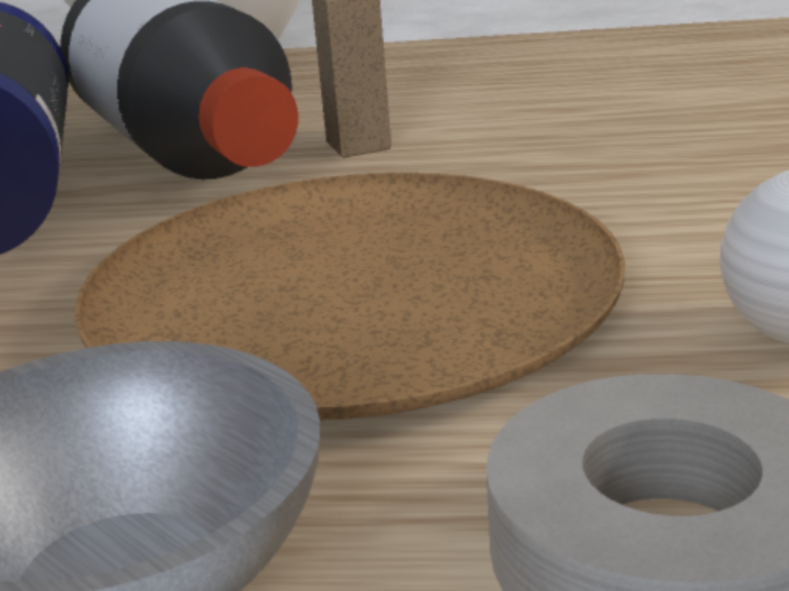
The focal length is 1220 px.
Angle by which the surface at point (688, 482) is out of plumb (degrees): 0
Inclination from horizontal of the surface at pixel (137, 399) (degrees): 64
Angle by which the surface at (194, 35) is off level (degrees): 36
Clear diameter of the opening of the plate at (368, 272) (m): 0.15
